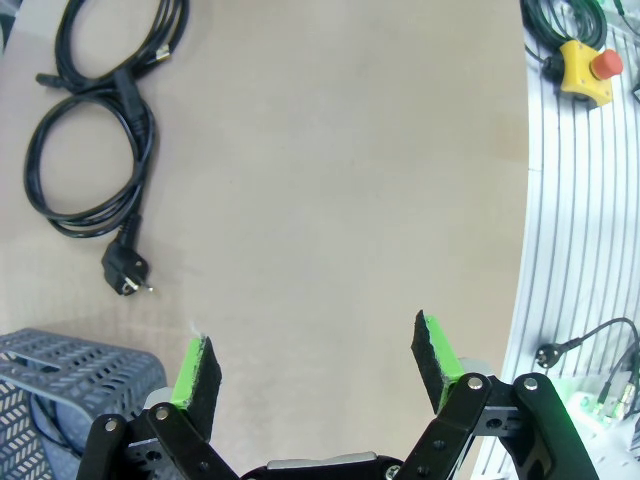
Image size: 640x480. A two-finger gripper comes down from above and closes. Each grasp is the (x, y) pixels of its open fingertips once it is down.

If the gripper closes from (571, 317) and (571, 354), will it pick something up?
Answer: Yes

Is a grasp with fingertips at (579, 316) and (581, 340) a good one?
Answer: Yes

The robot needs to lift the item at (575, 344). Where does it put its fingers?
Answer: [[558, 324], [564, 356]]

